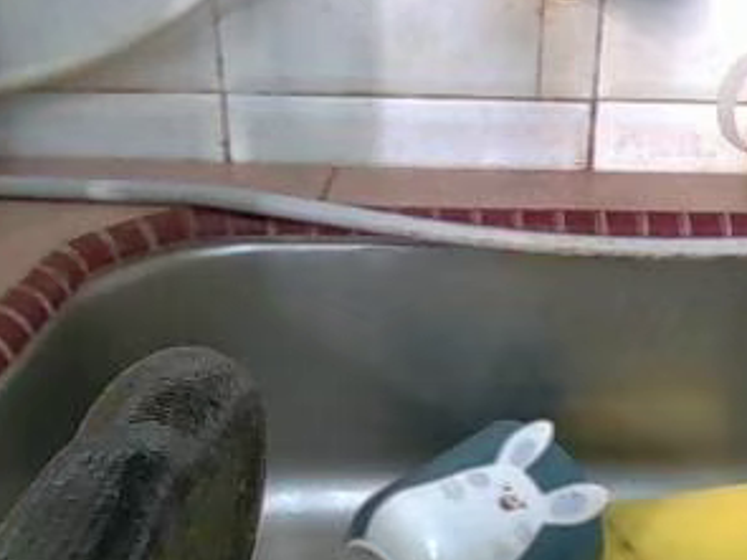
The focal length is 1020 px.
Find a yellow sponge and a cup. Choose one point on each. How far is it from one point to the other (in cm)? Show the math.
Yellow sponge: at (687, 553), depth ~ 46.0 cm
Cup: at (472, 558), depth ~ 40.4 cm
Gap across the image ~ 9.9 cm
Depth gap = 46.0 - 40.4 = 5.6 cm
Distance = sqrt(gap across the image**2 + depth gap**2) = sqrt(9.9**2 + 5.6**2) = 11.4 cm
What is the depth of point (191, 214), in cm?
46.5
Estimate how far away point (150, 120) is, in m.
0.526
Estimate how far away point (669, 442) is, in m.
0.505
